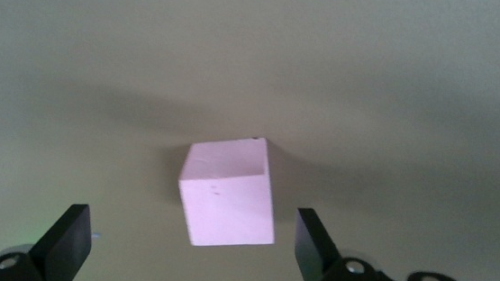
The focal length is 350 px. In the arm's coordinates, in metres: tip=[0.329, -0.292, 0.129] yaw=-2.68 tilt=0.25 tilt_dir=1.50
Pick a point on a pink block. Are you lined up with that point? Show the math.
Pink block: pixel (223, 181)
Going straight down, the gripper lands at: (224, 117)
Error right in the picture ≈ 0.006 m
Error up in the picture ≈ -0.024 m
Picture right, in the arm's axes = (cos(yaw), sin(yaw)) = (cos(-2.68), sin(-2.68)) = (-0.895, -0.445)
Picture up, in the arm's axes = (-sin(yaw), cos(yaw)) = (0.445, -0.895)
Move = error right · picture right + error up · picture up = 0.006 · (-0.895, -0.445) + (-0.024) · (0.445, -0.895) = (-0.016, 0.019) m
New position = tip + move = (0.329, -0.292) + (-0.016, 0.019) = (0.313, -0.273) m
Distance to move = √((-0.016)² + 0.019²) = 0.025 m
Lined up (within 0.02 m)? 0.025 ≥ 0.02, so no
